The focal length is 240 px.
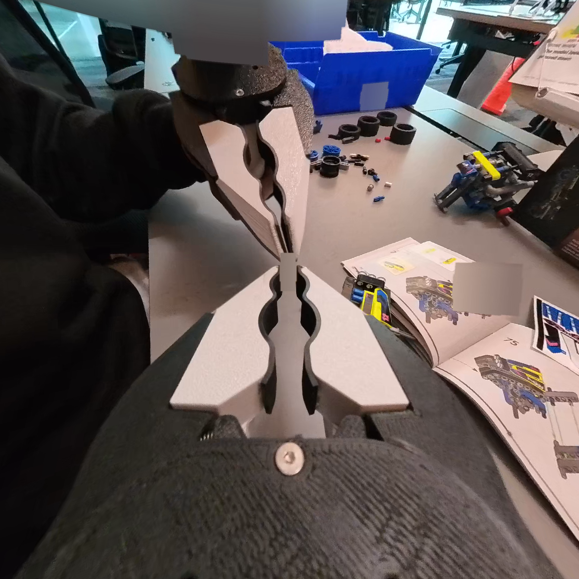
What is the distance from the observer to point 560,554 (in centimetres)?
14.1

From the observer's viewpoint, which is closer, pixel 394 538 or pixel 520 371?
pixel 394 538

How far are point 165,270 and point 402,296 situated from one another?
0.792 ft

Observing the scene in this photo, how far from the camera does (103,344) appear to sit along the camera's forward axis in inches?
8.10

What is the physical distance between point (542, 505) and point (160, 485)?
236mm

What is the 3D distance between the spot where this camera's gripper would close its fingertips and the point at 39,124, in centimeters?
31.3

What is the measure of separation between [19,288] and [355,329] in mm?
211

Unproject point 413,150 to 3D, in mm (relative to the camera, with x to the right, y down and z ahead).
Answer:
(230, -259, 451)

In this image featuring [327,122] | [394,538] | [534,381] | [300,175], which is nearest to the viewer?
[394,538]

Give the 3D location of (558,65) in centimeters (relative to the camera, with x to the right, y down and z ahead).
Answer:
(36.3, -30.1, 32.7)

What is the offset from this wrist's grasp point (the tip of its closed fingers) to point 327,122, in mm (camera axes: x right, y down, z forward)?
(81, -342, 367)

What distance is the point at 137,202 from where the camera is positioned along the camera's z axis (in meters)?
0.297

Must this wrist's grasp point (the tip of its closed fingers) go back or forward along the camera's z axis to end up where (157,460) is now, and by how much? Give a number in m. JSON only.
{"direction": "back", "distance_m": 0.103}

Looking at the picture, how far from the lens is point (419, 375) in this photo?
0.071m

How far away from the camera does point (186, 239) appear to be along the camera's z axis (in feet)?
0.956

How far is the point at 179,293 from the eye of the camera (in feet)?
0.801

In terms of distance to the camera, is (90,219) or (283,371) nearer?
(283,371)

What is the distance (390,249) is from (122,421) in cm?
29.1

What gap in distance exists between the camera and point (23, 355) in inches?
5.77

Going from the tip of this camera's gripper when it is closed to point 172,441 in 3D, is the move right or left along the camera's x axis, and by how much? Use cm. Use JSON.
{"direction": "left", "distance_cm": 2.7}

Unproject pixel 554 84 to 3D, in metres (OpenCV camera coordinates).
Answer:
(0.357, -0.276, 0.327)

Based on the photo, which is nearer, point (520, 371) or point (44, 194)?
point (520, 371)

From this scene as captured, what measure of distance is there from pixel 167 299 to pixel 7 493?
15.1cm

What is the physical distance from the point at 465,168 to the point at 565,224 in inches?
4.90

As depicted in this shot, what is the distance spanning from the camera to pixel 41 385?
154mm

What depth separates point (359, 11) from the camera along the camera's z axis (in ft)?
8.691

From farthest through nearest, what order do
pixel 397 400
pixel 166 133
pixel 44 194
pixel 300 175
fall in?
pixel 44 194 > pixel 166 133 > pixel 300 175 > pixel 397 400
